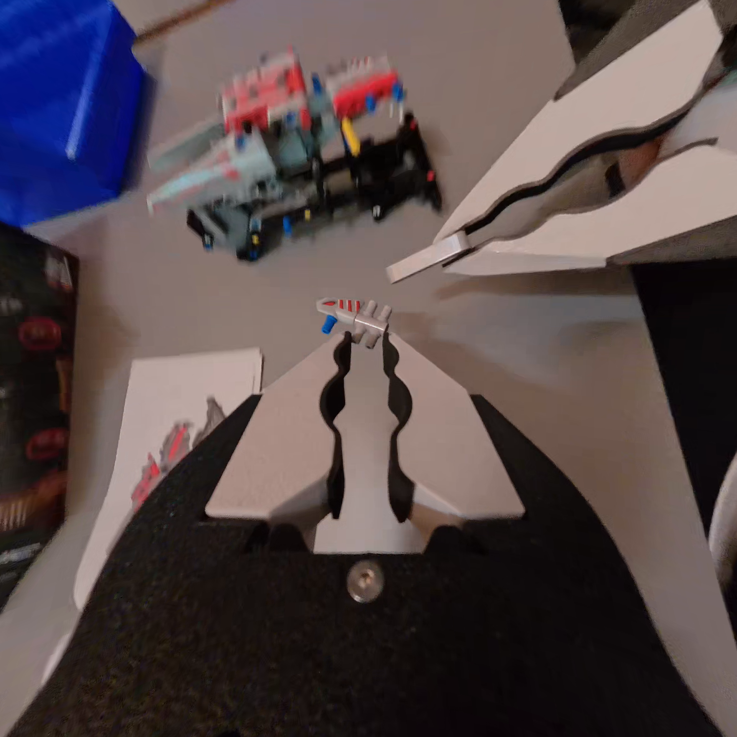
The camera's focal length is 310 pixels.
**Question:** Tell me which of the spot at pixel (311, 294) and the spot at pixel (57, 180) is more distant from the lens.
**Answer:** The spot at pixel (57, 180) is farther.

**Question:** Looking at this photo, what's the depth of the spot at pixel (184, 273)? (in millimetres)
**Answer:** The camera is 277 mm from the spot at pixel (184, 273).

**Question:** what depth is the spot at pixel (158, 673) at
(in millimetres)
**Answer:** Looks like 41 mm.

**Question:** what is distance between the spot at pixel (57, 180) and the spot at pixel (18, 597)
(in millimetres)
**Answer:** The distance is about 366 mm.

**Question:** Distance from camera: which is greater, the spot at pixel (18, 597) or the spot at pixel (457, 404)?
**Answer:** The farther one is the spot at pixel (18, 597).

